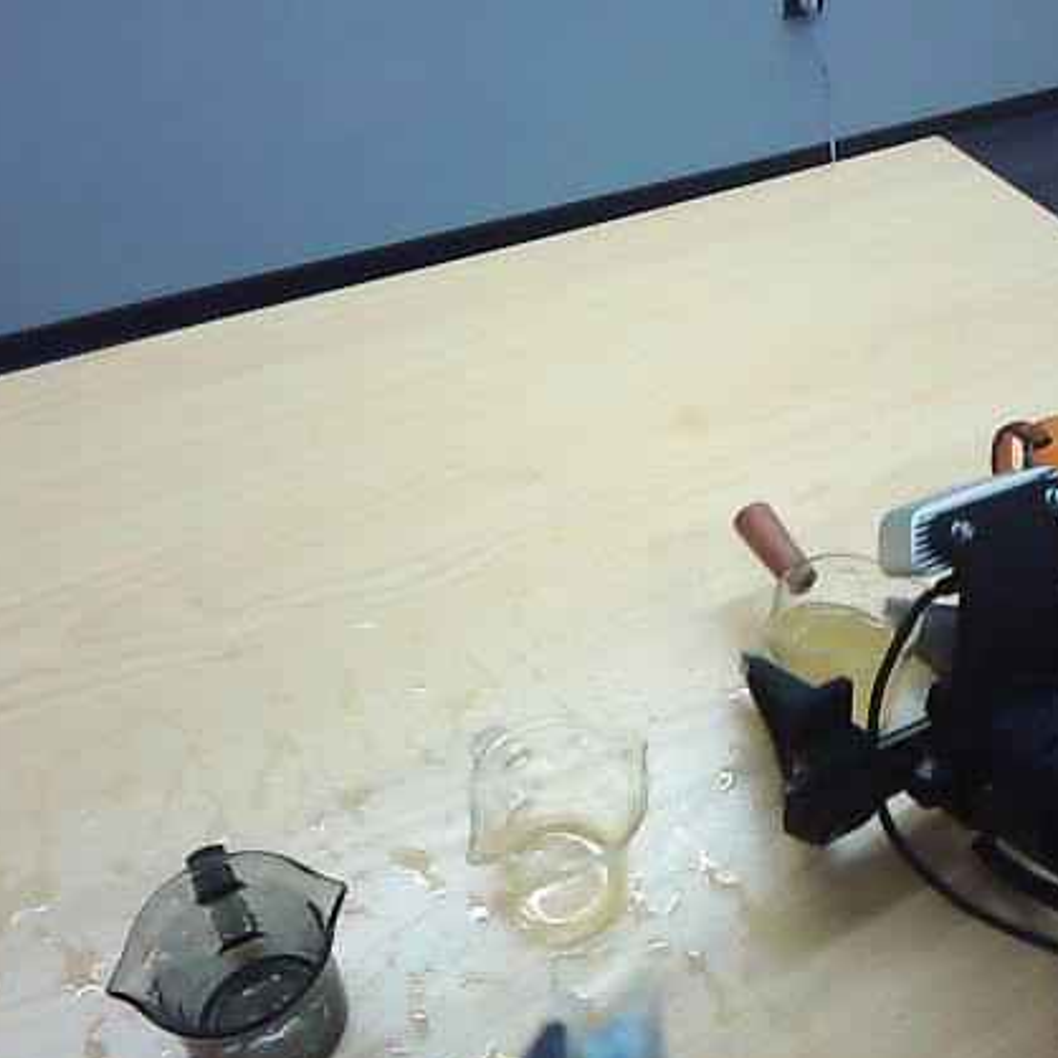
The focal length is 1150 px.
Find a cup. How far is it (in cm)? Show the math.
Pixel: (558, 783)
Edge pixels: (472, 831), (634, 831)
Size in the image = 634 - 472 = 162 px
Real size: about 6.2 cm
Depth = focal length * real size / size in the image = 1150 * 6.2 / 162 = 44.0 cm
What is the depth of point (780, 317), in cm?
68.5
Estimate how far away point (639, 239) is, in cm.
72.9
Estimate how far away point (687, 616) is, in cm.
52.2
